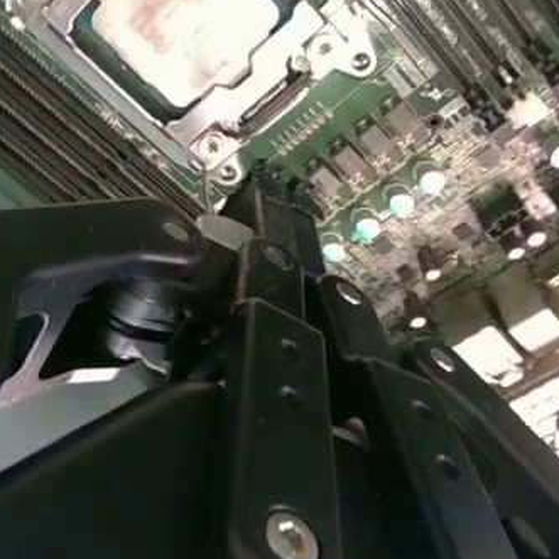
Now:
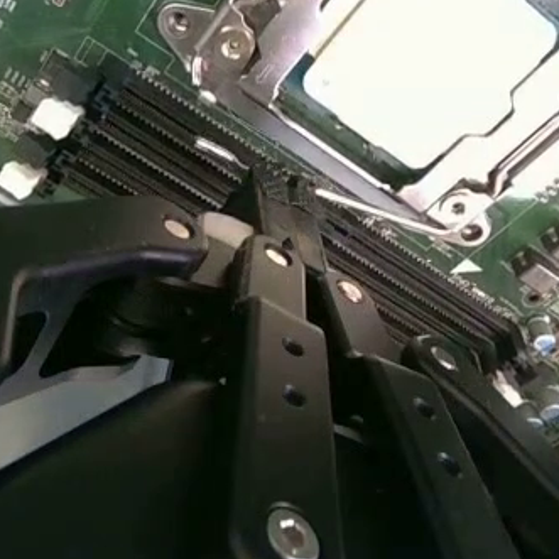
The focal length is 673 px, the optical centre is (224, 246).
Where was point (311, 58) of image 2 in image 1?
[98, 2]
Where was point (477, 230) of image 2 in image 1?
[232, 172]
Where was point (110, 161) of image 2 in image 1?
out of view
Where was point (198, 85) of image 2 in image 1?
[10, 12]
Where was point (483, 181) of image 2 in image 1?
[232, 127]
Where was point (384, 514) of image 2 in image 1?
on the gripper
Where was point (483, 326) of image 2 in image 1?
hidden
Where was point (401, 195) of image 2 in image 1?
[168, 130]
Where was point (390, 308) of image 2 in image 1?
hidden
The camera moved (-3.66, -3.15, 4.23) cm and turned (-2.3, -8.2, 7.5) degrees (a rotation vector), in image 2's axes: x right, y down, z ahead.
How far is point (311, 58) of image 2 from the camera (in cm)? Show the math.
In image 1: (98, 2)
Lens distortion: small
Corrected for the turn = (98, 2) rotated by (2.3, 8.2, -7.5) degrees = (162, -12)
Disparity in x = 162 - 311 = -149 px
Pixels from centre = 162 - 224 = -62 px
Depth = (focal length * move right - pixels from centre * move ahead) / disparity = (673 * (-3.66) - (-62) * 4.23) / (-149) = (-2463.18 - (-262.26)) / (-149) = -2200.92 / (-149) = 14.8 cm
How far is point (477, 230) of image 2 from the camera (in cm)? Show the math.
In image 1: (232, 172)
Lens distortion: small
Corrected for the turn = (232, 172) rotated by (2.3, 8.2, -7.5) degrees = (317, 137)
Disparity in x = 317 - 477 = -160 px
Pixels from centre = 317 - 224 = 93 px
Depth = (focal length * move right - pixels from centre * move ahead) / disparity = (673 * (-3.66) - 93 * 4.23) / (-160) = (-2463.18 - 393.39) / (-160) = -2856.57 / (-160) = 17.9 cm
